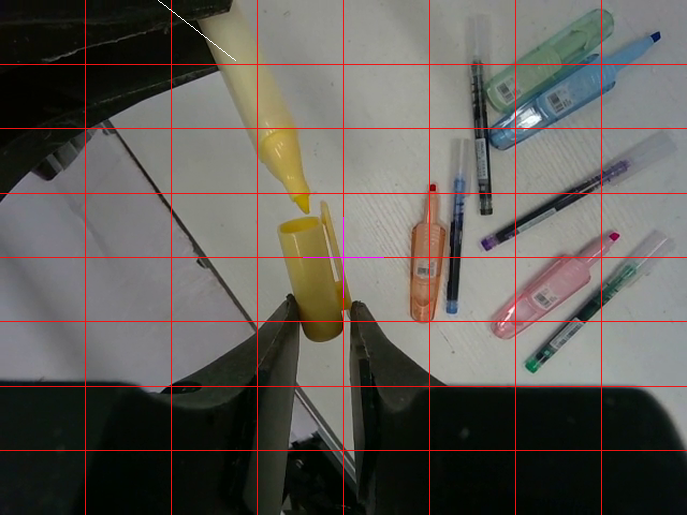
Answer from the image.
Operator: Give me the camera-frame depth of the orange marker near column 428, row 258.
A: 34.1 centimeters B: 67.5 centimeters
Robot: A
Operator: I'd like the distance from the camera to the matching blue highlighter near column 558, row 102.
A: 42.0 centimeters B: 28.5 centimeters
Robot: B
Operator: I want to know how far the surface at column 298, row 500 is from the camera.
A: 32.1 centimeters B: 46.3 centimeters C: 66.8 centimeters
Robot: B
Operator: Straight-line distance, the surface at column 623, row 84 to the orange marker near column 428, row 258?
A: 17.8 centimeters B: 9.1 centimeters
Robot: A
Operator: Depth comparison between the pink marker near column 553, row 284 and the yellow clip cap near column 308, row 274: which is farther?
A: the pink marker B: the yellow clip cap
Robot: A
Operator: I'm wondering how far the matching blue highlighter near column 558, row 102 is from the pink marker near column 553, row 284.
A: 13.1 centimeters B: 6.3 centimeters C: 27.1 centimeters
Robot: A
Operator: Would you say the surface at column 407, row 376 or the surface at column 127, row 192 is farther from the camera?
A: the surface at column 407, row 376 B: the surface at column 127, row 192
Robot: B
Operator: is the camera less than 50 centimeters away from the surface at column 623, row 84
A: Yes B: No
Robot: A
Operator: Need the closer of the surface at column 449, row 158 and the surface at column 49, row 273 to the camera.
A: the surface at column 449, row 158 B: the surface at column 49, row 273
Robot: A
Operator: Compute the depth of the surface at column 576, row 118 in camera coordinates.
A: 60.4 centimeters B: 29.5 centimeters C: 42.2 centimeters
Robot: B
